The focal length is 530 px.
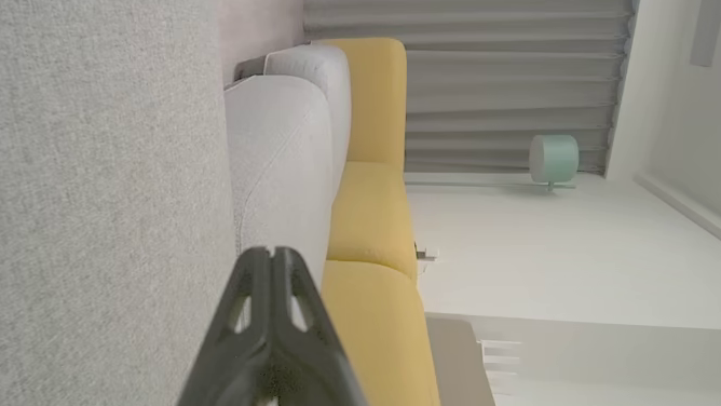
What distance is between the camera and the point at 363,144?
9.630 ft

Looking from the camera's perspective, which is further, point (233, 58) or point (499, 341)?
point (499, 341)

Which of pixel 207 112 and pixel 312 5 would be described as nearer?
pixel 207 112

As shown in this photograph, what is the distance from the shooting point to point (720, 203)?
10.279ft

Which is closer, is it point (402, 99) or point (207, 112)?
point (207, 112)

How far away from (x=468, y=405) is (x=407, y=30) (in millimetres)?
2611

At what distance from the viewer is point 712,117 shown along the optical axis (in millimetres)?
3210

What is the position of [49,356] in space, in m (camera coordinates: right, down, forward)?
(-0.103, 0.051, 0.158)

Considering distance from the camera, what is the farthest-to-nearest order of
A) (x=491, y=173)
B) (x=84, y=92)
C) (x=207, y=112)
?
(x=491, y=173) → (x=207, y=112) → (x=84, y=92)

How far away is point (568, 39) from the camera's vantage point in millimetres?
3609

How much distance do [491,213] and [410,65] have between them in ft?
3.86

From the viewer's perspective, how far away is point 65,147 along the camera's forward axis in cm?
16.7

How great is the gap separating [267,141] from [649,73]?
134.46 inches

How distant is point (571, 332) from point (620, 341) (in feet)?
0.58

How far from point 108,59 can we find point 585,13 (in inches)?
150.83

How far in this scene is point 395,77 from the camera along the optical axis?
2978mm

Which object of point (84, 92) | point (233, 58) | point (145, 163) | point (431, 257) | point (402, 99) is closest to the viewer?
point (84, 92)

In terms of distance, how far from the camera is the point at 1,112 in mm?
137

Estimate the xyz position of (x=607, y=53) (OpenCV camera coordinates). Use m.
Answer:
(1.535, -0.944, 3.648)

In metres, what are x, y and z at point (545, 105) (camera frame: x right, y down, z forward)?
(1.199, -0.644, 3.757)

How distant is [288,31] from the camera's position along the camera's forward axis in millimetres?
2884

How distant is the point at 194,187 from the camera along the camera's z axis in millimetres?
299
